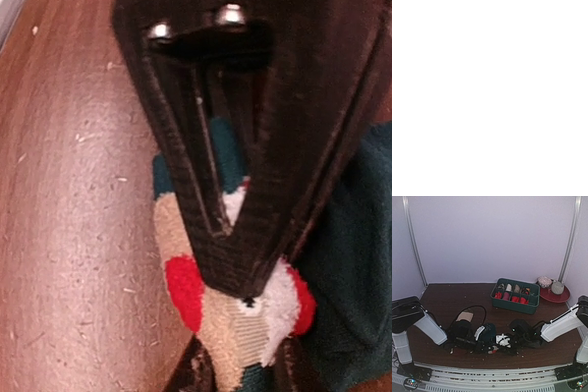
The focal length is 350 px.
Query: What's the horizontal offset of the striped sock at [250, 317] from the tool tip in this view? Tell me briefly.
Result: 0.1 cm right, approximately.
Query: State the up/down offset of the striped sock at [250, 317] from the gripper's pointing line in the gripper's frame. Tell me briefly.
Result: A correction of 2.2 cm up.
